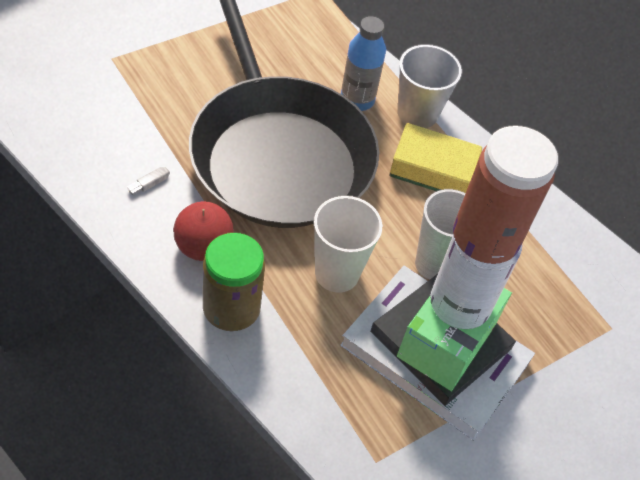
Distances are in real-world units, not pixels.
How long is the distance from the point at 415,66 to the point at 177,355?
1.028m

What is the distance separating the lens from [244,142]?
1.229 metres

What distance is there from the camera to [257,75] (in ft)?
4.081

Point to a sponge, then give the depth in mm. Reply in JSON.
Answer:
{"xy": [434, 160], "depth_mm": 1202}

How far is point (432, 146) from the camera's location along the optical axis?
47.85 inches

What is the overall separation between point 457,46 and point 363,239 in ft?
5.732

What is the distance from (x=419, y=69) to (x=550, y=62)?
1.570m

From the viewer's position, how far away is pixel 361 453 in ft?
3.295

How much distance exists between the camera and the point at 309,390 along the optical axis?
1.040 m

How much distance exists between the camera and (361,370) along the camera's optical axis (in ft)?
3.481

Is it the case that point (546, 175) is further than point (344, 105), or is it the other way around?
point (344, 105)

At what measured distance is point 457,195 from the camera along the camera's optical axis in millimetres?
1089

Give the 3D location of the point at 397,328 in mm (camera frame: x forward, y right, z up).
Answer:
(1044, 86, -98)

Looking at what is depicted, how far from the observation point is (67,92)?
1.252m

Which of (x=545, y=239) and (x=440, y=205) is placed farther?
(x=545, y=239)

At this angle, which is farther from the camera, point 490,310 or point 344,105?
point 344,105

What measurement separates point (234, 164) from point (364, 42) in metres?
0.228

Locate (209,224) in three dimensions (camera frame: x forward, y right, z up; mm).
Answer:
(1076, -127, 18)

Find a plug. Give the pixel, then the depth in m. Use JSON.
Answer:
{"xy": [149, 180], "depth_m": 1.168}
